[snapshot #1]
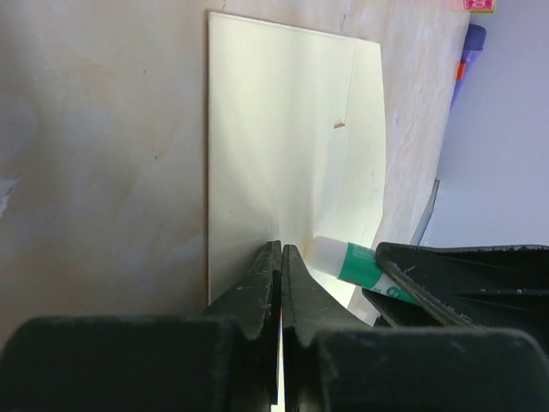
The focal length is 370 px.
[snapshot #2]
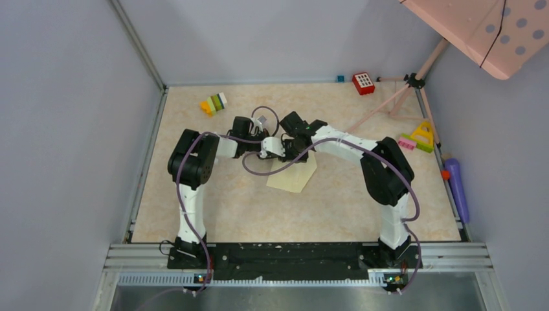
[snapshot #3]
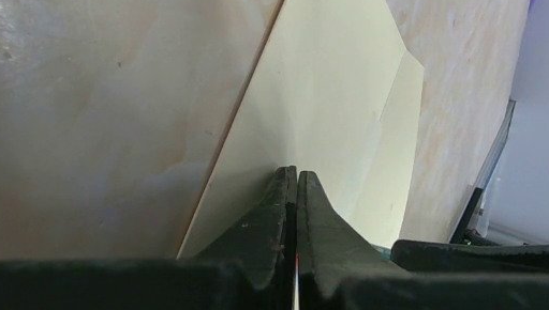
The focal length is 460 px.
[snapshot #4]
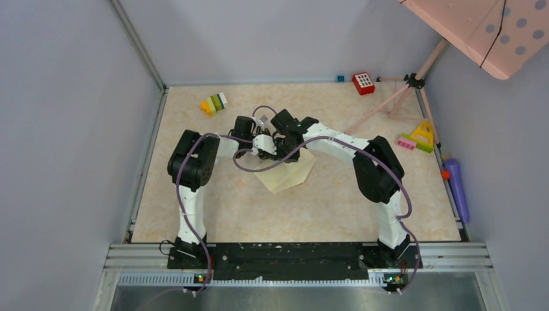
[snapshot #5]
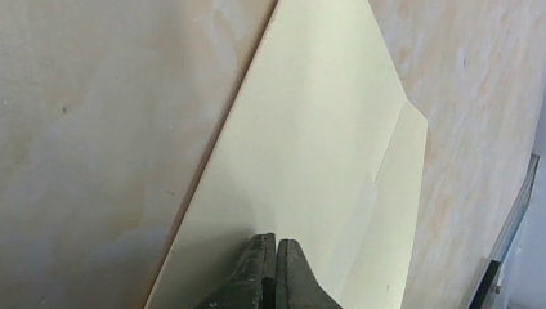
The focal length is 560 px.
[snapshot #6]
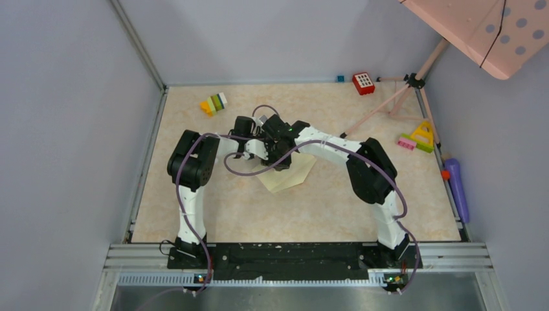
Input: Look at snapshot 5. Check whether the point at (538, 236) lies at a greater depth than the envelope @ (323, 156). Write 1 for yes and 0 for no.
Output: 1
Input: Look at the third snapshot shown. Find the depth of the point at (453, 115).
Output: 36.3 cm.
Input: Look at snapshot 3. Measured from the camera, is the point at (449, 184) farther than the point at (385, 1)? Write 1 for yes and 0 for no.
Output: 1
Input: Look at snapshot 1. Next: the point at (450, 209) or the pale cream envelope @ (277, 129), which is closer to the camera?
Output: The pale cream envelope @ (277, 129).
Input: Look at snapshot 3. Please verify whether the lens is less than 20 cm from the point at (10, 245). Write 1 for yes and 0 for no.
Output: 1
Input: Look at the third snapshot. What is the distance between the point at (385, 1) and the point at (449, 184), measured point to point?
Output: 29.7 cm.
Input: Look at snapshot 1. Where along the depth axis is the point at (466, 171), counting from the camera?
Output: 74.0 cm.
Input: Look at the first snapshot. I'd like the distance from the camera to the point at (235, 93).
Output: 10.7 cm.
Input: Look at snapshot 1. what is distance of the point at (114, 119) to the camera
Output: 7.6 cm.
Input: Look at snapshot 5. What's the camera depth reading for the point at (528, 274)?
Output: 86.8 cm.
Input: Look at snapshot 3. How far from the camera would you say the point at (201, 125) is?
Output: 11.4 cm.
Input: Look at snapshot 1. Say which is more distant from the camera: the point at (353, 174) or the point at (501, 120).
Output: The point at (501, 120).
